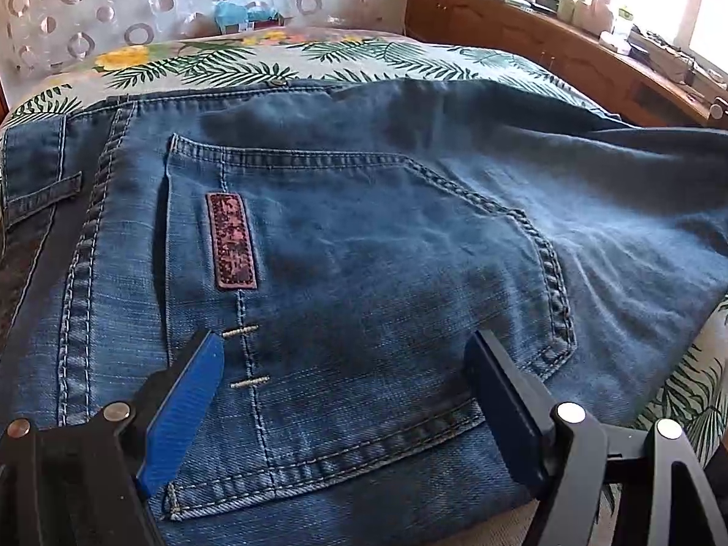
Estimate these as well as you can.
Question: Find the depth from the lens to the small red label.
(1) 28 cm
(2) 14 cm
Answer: 2

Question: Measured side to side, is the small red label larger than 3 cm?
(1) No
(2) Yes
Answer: 1

